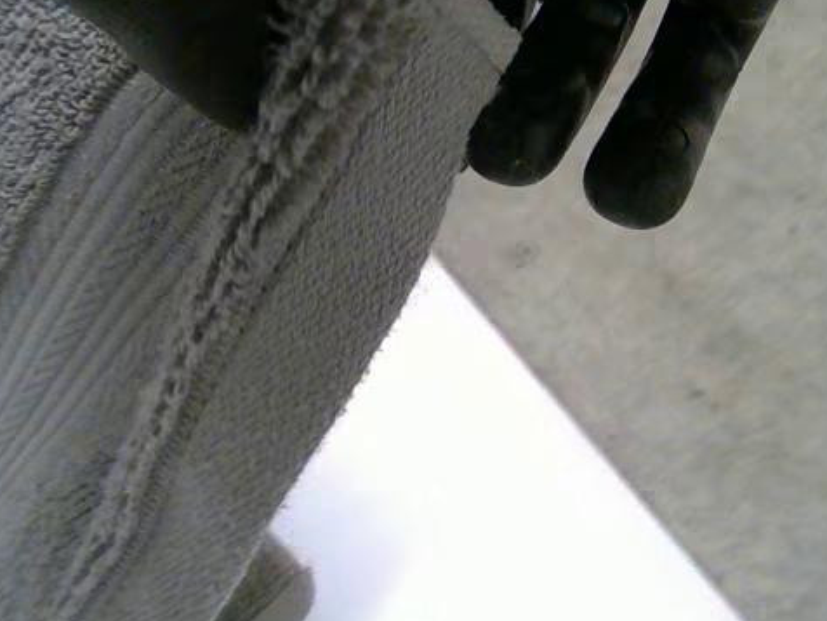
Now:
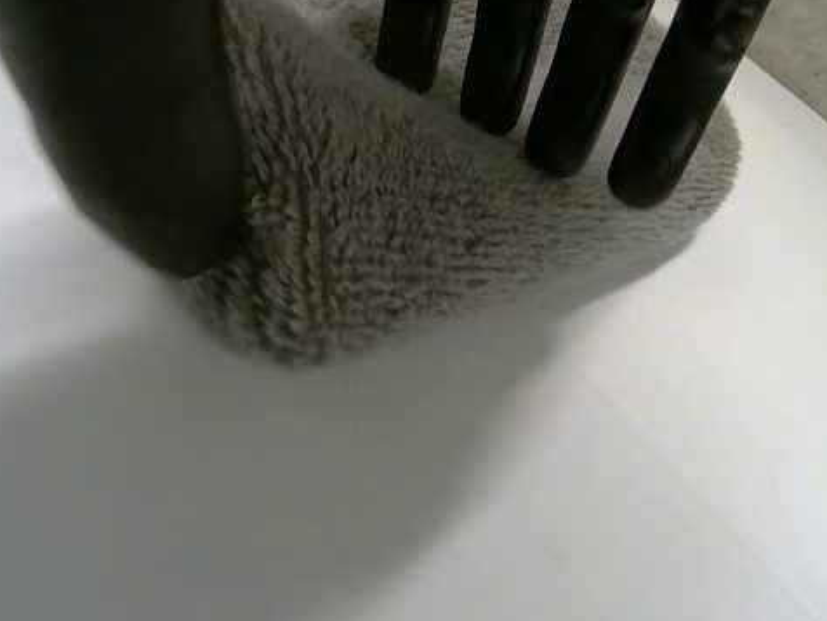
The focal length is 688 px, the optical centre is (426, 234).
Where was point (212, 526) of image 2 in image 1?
out of view
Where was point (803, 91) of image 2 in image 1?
[477, 296]
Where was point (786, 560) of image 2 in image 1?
out of view
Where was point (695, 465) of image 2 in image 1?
out of view
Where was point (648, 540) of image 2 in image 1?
out of view
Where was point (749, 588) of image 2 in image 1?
out of view
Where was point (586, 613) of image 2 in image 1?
out of view
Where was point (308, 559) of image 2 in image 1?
out of view
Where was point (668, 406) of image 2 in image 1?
out of view
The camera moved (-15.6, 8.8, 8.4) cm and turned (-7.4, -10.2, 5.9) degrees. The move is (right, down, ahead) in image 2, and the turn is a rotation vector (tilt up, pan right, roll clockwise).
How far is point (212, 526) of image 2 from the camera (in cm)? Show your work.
In image 1: out of view, so can't triangulate
Depth by eye ~ 10.0 cm
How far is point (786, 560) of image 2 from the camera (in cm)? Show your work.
In image 1: out of view, so can't triangulate
Depth by eye ~ 15.6 cm
